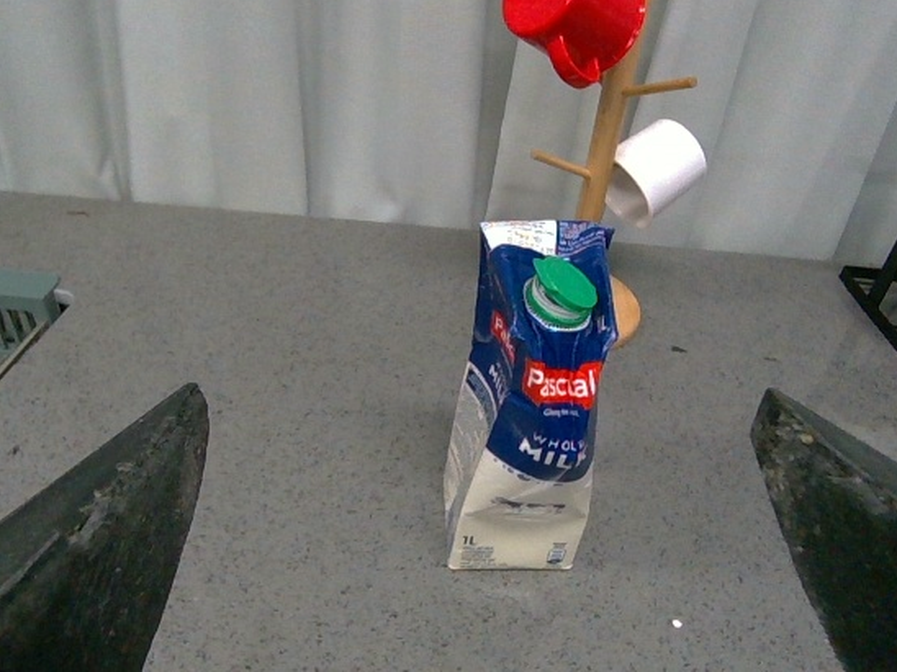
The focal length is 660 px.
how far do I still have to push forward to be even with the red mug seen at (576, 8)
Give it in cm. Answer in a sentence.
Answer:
In the gripper's forward direction, the gap from the tips to the red mug seen at (576, 8) measures 35.7 centimetres.
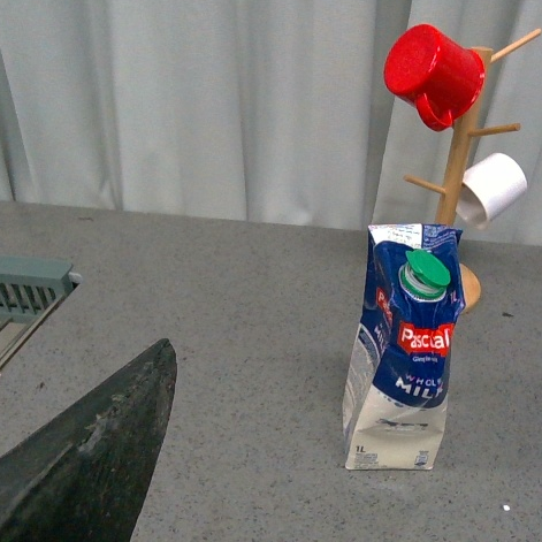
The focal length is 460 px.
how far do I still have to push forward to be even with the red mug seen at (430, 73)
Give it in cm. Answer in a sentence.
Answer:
In the gripper's forward direction, the gap from the tips to the red mug seen at (430, 73) measures 35.4 centimetres.
